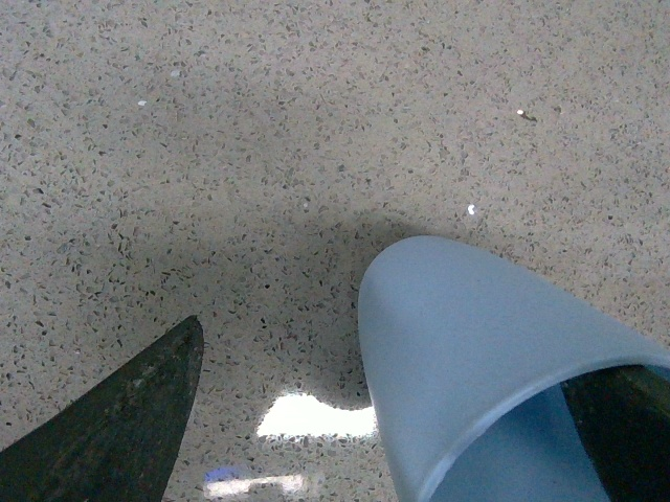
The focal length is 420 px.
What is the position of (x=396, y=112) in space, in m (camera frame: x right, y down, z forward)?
(0.031, -0.071, 0.205)

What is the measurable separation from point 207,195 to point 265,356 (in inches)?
2.91

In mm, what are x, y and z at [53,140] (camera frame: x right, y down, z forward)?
(-114, -47, 168)

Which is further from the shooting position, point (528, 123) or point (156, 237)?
point (528, 123)

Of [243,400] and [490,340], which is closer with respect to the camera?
[490,340]

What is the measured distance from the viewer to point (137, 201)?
0.569ft

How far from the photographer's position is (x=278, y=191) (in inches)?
7.40

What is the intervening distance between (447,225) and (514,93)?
85mm

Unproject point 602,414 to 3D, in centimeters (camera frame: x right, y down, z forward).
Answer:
(5.3, 3.1, 8.1)

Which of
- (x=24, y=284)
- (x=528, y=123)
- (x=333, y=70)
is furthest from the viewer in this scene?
(x=528, y=123)

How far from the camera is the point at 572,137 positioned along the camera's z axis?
0.747 ft

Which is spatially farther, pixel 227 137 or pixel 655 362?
pixel 227 137

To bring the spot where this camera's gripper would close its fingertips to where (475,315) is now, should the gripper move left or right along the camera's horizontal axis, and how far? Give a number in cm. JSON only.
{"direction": "right", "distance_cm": 2.3}

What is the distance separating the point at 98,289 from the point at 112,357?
0.091ft

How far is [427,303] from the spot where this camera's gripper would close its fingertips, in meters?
0.02

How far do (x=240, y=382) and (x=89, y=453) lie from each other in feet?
0.39

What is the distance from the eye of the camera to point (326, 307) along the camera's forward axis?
0.19 meters

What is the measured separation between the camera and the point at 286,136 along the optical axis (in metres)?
0.19

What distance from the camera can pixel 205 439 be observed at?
0.561ft

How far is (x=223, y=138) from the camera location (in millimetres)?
185

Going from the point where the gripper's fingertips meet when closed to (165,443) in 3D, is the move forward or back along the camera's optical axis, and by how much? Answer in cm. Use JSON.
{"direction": "back", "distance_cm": 1.9}

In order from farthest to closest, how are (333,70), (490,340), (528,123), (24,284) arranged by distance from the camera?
(528,123), (333,70), (24,284), (490,340)

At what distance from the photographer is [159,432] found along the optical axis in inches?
3.14

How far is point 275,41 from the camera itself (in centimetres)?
19.5

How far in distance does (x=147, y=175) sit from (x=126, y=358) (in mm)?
76

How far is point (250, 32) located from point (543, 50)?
16.0cm

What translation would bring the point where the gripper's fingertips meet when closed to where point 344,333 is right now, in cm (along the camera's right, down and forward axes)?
(-0.5, 1.6, 8.7)
